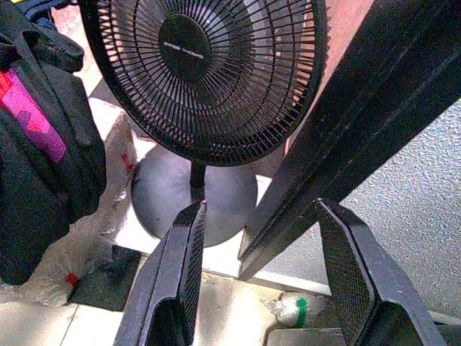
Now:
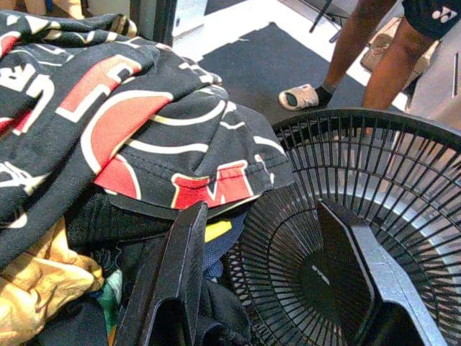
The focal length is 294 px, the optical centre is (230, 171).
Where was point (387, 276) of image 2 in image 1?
on the gripper
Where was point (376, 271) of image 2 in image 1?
on the gripper
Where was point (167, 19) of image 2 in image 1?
out of view
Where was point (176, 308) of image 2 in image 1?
on the gripper
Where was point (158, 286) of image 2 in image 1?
on the gripper
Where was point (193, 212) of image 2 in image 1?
on the gripper
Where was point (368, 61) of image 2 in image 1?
out of view
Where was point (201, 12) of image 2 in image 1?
out of view
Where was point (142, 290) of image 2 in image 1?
on the gripper
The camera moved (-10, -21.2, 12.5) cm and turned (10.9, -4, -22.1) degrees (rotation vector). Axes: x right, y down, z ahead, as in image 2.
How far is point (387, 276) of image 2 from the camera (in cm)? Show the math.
In image 1: it moves with the camera, so can't triangulate
Depth ≈ 7.0 cm
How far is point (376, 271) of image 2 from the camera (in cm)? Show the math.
In image 1: it moves with the camera, so can't triangulate
Depth ≈ 7.1 cm
